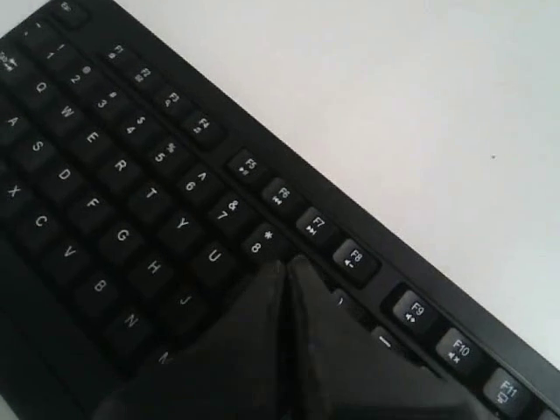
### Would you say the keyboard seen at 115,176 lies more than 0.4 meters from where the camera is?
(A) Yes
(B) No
B

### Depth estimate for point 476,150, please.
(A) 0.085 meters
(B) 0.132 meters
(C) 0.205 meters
C

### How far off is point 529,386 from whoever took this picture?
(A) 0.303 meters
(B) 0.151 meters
B

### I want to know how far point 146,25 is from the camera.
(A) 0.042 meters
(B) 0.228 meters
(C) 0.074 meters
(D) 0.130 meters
B

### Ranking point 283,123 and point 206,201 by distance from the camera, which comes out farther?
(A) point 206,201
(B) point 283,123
B

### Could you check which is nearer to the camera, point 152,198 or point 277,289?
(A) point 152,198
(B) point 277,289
B

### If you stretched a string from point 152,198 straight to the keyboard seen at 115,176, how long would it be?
0.019 meters

